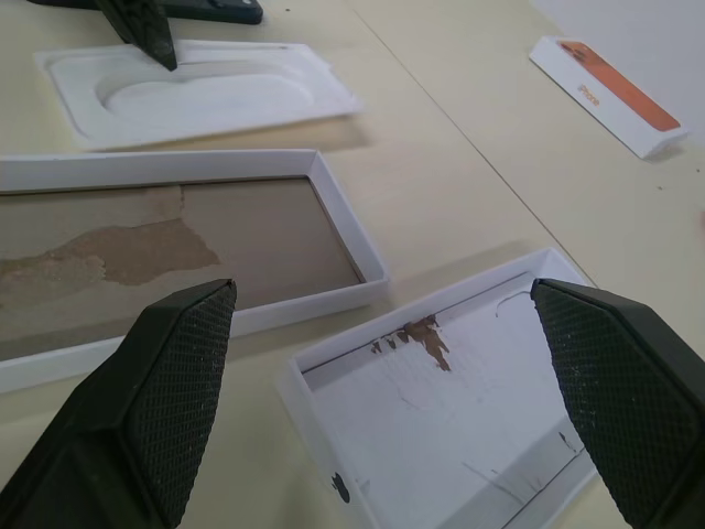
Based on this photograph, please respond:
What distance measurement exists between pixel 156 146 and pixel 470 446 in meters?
0.228

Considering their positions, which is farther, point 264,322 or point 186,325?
point 264,322

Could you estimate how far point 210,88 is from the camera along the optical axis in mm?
285

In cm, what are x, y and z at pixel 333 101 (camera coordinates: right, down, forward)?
(-1.0, -12.1, 32.4)

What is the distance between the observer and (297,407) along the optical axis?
0.586 feet

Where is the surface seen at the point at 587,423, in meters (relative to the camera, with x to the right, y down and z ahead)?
(0.044, 0.030, 0.079)

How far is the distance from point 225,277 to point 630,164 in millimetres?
455

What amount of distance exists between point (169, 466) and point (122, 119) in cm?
23.1

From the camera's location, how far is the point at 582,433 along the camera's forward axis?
0.081m

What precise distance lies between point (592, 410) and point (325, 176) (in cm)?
20.3

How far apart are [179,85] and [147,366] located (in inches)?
10.32

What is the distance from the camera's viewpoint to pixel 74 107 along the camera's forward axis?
9.23 inches

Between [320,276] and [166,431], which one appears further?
[320,276]

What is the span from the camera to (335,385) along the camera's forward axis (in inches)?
7.73

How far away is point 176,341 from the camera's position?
70 mm

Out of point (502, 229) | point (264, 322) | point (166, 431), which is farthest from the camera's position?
point (502, 229)

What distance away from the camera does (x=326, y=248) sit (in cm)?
24.1

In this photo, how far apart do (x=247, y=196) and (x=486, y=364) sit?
0.525ft

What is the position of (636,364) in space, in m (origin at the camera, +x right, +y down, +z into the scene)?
(0.045, 0.016, 0.067)

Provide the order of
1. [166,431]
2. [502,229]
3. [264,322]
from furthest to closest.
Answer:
[502,229], [264,322], [166,431]

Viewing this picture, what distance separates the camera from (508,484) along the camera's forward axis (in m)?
0.196

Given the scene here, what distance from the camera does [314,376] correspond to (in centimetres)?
19.5

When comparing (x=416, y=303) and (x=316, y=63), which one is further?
(x=316, y=63)
